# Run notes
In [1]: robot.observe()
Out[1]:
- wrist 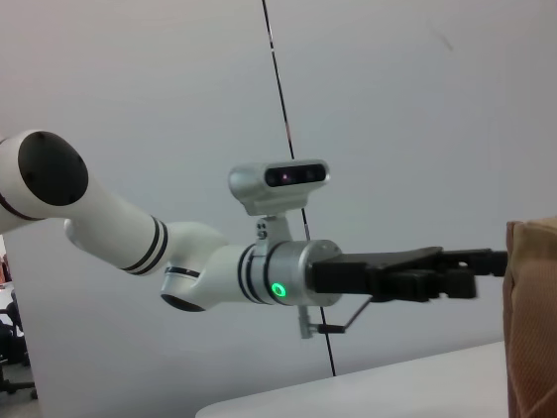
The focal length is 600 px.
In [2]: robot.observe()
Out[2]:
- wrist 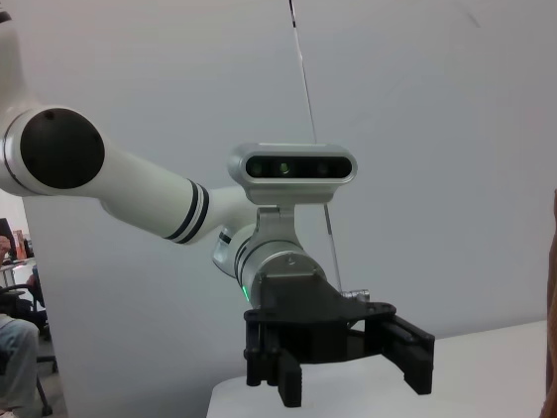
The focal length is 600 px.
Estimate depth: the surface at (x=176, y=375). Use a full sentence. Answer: The surface at (x=176, y=375) has a depth from the camera of 824 mm.
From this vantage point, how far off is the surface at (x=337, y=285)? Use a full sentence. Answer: From the viewpoint of this photo, the surface at (x=337, y=285) is 835 mm away.
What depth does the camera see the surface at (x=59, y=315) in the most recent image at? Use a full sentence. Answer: The depth at the surface at (x=59, y=315) in the most recent image is 813 mm.
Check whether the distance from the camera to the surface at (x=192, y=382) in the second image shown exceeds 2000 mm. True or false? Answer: false
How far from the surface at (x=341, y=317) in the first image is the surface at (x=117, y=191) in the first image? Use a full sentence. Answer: The vector from the surface at (x=117, y=191) in the first image to the surface at (x=341, y=317) in the first image has a length of 353 mm.
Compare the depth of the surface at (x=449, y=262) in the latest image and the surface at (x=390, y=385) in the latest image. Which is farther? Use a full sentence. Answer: Of the surface at (x=449, y=262) in the latest image and the surface at (x=390, y=385) in the latest image, the more remote from the camera is the surface at (x=449, y=262) in the latest image.
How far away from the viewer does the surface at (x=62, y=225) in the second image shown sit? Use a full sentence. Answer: The surface at (x=62, y=225) in the second image shown sits 806 mm from the camera.
